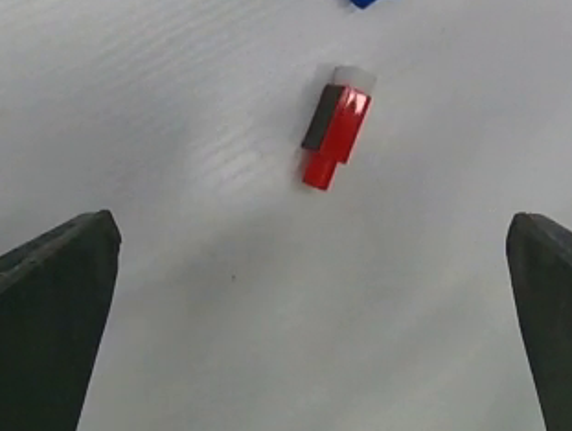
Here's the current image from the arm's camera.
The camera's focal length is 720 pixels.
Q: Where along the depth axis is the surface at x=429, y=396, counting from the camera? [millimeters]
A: 279 mm
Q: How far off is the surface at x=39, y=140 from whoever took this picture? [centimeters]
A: 20.0 cm
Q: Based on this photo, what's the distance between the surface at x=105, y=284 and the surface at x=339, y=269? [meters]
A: 0.113 m
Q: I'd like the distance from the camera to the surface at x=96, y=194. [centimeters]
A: 21.0 cm
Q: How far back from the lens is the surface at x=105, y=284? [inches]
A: 5.9 in
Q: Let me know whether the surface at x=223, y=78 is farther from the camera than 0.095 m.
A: yes
